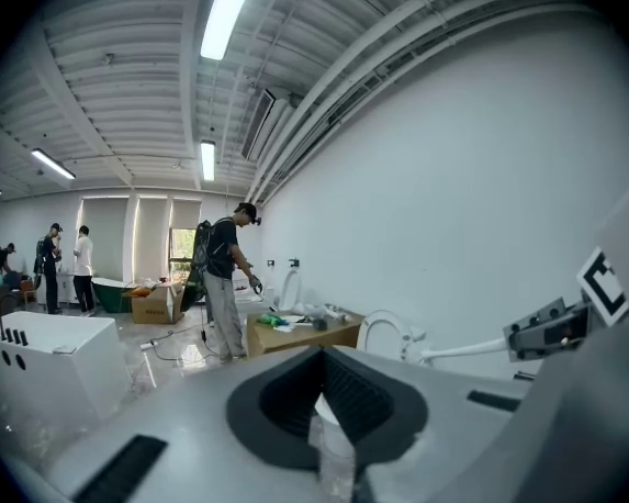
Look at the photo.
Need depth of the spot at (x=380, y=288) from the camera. about 1.12 m
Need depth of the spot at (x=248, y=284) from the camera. about 3.64 m
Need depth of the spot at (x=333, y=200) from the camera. about 1.69 m
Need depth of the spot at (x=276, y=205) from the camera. about 3.26 m
